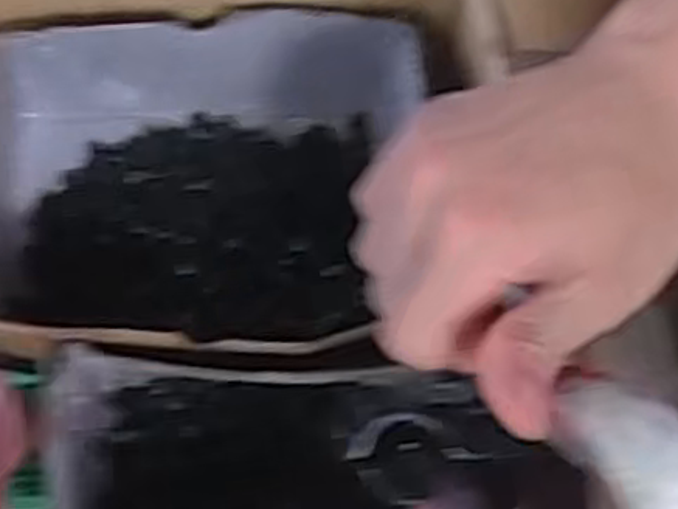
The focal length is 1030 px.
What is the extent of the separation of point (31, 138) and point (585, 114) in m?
0.312

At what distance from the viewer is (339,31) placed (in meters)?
0.490

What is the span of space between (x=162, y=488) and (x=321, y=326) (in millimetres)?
105

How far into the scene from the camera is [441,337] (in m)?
0.333

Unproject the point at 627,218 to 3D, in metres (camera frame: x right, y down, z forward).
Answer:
(0.085, -0.012, 0.326)

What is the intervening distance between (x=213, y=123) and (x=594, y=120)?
0.266m

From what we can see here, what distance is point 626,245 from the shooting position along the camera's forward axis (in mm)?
328

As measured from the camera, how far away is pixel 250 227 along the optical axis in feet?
1.719

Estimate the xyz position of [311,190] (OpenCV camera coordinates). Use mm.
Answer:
(-15, -34, 537)

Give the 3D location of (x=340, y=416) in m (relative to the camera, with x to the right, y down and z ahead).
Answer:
(-0.001, 0.076, 0.500)

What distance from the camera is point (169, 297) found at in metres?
0.500

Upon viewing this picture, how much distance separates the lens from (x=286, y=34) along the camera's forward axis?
0.486 meters

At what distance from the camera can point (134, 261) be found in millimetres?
513

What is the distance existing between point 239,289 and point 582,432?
0.732ft

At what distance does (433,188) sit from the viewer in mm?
334

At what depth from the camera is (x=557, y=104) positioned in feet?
1.112
